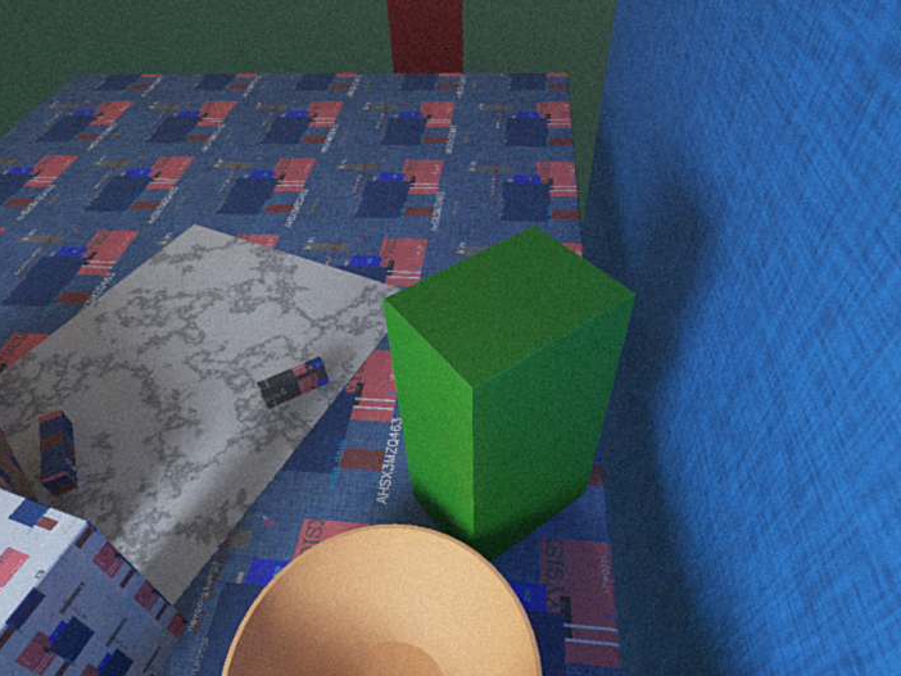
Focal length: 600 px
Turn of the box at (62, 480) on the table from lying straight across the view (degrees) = 63
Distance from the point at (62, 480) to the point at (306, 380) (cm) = 20.3
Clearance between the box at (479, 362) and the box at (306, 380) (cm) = 14.0
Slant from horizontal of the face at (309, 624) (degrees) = 47
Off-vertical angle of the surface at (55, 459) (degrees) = 90
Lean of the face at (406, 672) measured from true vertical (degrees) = 90
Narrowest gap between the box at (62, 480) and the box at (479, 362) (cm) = 27.1
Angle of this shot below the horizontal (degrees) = 46
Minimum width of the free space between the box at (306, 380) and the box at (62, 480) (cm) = 15.8
